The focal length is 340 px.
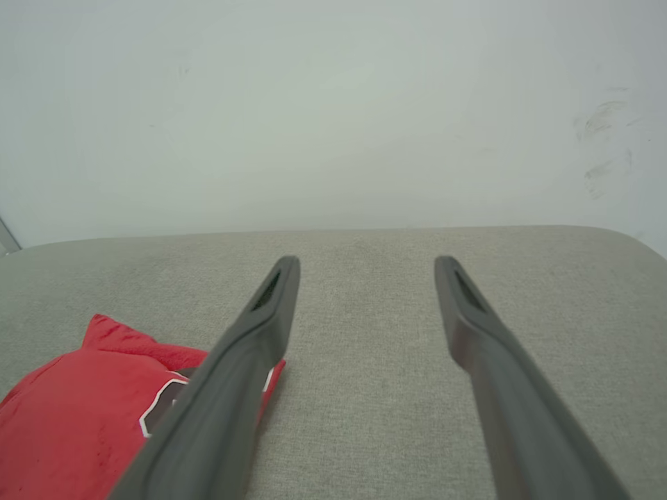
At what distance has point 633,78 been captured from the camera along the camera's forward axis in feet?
1.635

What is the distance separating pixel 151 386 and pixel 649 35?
805mm

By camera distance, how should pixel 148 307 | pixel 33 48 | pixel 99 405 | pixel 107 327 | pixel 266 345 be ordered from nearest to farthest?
1. pixel 266 345
2. pixel 99 405
3. pixel 107 327
4. pixel 148 307
5. pixel 33 48

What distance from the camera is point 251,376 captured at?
7.3 centimetres

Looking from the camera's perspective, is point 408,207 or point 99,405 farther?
point 408,207

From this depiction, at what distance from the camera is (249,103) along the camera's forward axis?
64.2 centimetres

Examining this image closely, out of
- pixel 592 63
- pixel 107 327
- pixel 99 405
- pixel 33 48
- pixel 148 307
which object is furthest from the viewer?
pixel 33 48

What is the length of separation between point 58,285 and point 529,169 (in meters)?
0.791

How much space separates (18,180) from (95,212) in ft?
0.691

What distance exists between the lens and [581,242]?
43.5 cm

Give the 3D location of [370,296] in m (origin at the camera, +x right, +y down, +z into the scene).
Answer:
(0.041, 0.051, 0.374)

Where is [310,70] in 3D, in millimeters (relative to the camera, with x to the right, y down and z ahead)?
(-41, -316, 594)

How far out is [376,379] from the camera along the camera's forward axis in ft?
0.927

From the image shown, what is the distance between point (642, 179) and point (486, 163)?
0.965ft

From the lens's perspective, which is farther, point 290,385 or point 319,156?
point 319,156

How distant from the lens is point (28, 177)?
0.850 metres

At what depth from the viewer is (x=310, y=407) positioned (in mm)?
271

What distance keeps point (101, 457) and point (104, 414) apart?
3.2 centimetres

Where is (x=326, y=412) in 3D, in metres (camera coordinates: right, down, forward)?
(-0.006, 0.127, 0.266)

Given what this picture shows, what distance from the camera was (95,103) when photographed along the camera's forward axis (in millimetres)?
707

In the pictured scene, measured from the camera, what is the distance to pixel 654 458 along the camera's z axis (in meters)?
0.201

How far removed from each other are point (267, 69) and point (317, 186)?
230 millimetres

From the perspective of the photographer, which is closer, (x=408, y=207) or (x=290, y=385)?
(x=290, y=385)
